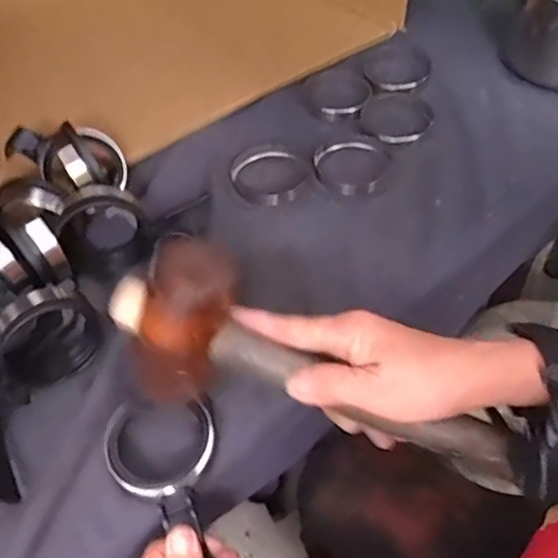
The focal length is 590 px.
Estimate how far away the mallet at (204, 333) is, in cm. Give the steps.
Edge pixels: (154, 257), (519, 484)
Actual size ≈ 25.6 cm
Apparent size = sqrt((519 - 154)^2 + (484 - 257)^2) = 430 px
Depth = focal length * actual size / apparent size = 590 * 25.6 / 430 = 35.1 cm
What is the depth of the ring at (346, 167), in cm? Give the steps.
Edge pixels: (312, 163), (389, 163)
Actual size ≈ 7.1 cm
Apparent size = 389 - 312 = 77 px
Depth = focal length * actual size / apparent size = 590 * 7.1 / 77 = 54.4 cm
